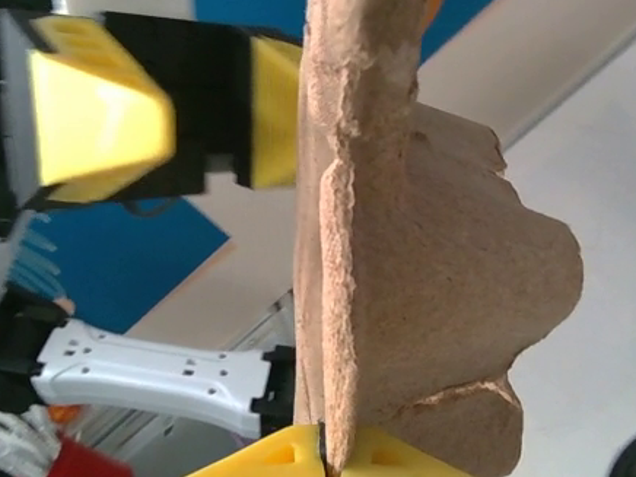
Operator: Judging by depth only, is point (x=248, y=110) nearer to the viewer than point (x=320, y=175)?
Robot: nope
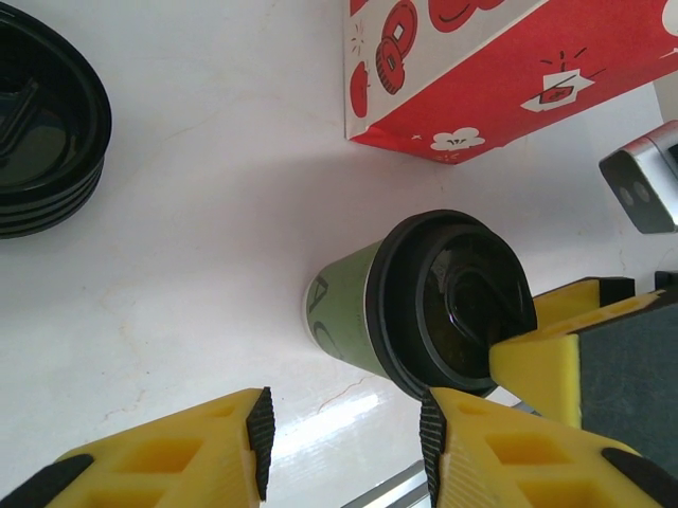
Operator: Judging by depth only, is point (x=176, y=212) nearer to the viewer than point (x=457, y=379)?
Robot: nope
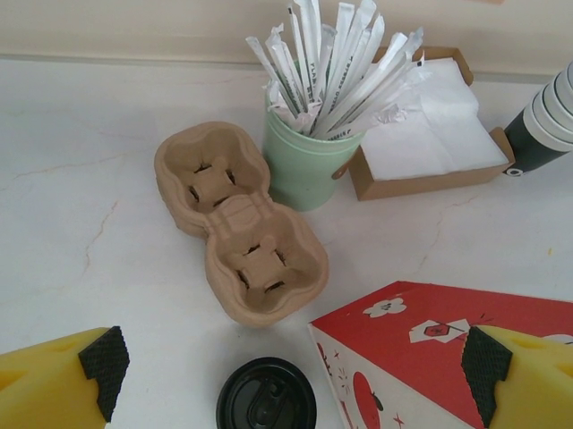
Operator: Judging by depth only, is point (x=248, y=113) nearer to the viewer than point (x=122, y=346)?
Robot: nope
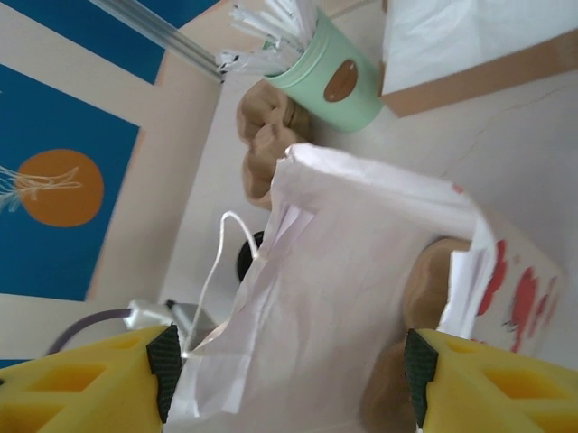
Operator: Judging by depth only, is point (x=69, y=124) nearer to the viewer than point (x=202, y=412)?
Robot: nope
